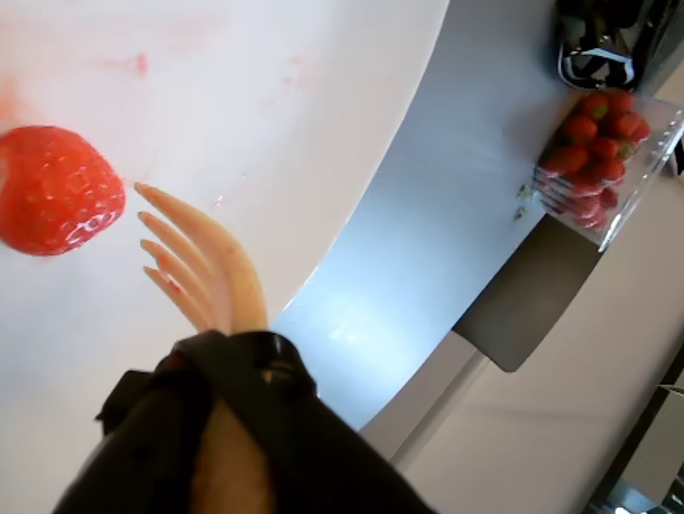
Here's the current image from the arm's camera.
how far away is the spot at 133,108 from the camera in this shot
19.3 cm
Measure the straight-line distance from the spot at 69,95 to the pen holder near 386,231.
not visible
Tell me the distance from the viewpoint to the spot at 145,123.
20.1 cm
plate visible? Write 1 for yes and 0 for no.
1
